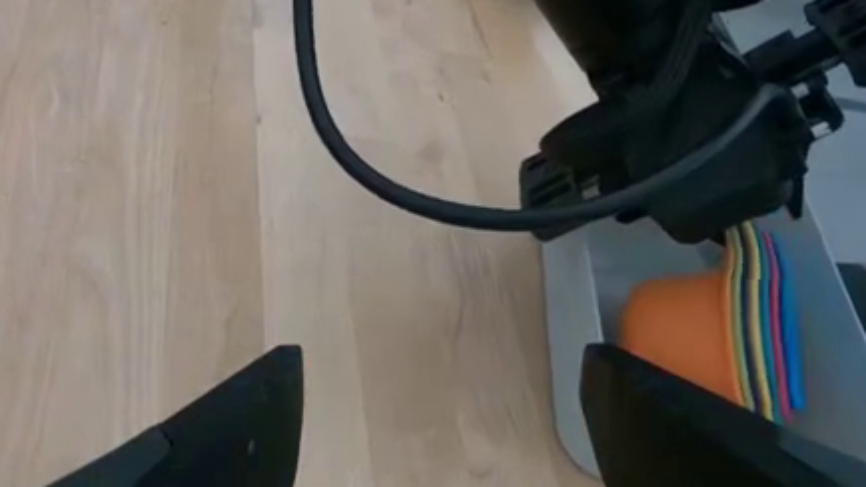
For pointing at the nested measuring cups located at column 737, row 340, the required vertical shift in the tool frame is down.
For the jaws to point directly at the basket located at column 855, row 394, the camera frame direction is down.
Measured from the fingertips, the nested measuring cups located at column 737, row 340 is 10.1 inches away.
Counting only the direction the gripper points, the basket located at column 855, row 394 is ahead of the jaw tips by 6.9 inches.
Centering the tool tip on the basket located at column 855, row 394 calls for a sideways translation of 8.8 inches right.
